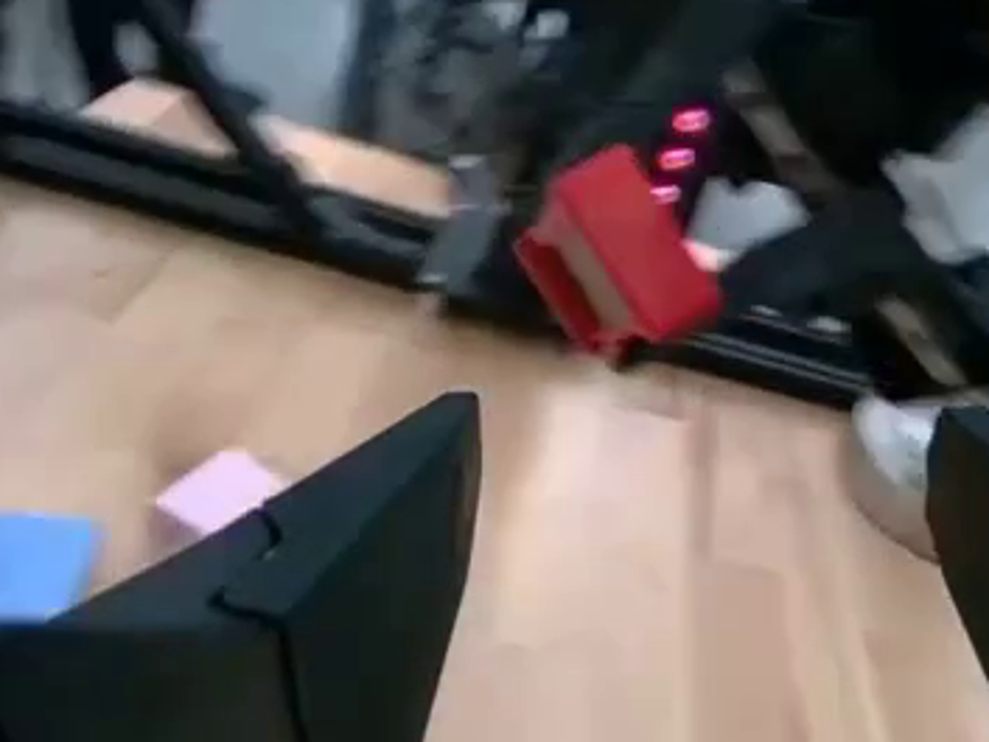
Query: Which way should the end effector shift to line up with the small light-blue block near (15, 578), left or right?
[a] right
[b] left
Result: b
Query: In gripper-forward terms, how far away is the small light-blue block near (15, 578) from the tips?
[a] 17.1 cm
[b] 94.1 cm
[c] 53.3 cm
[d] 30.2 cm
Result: a
